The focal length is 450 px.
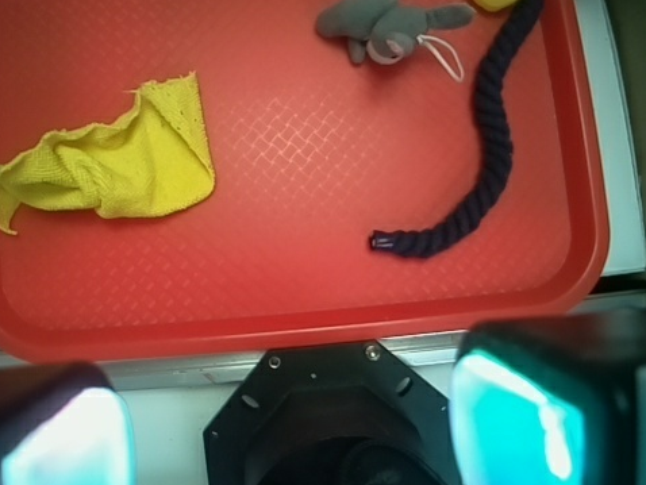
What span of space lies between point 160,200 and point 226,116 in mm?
70

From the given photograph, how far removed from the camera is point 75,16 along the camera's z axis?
28.2cm

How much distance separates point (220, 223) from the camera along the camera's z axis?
0.287 meters

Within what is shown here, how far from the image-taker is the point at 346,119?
0.297 metres

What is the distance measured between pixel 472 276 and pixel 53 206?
0.902ft

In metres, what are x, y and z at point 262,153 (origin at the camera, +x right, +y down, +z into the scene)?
(-0.039, -0.059, 0.291)

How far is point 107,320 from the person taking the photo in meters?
0.279

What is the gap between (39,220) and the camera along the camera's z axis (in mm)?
278

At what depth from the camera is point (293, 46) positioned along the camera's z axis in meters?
0.295

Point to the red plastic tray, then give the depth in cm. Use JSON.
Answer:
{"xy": [289, 307], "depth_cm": 28.9}

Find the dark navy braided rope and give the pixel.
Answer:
[488,143]

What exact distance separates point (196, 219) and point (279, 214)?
0.054 meters

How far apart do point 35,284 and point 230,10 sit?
22.5 cm

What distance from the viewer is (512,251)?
0.304 meters

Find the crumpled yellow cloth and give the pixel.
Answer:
[115,164]

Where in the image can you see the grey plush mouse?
[377, 22]

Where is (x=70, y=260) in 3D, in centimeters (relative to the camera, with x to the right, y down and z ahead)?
(-16.4, 1.2, 27.8)

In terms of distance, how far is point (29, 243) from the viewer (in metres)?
0.276
